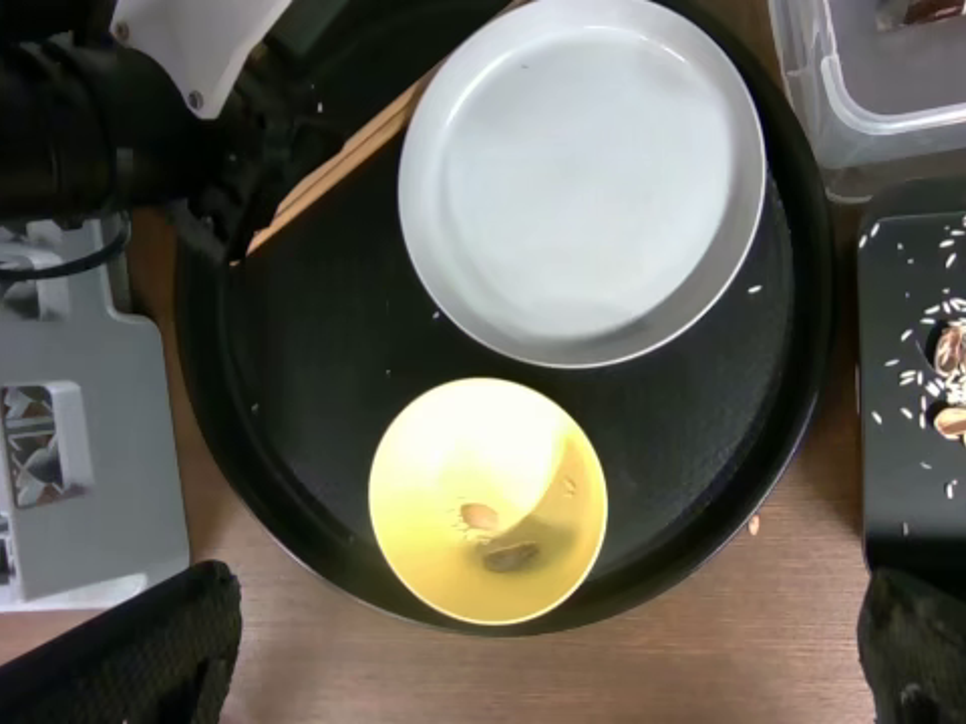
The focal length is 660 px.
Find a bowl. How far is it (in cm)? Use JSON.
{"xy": [486, 483], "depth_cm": 34.3}
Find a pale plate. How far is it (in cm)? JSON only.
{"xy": [584, 161], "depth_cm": 34.9}
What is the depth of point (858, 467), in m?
0.327
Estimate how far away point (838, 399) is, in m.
0.329
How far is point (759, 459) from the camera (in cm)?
33.2
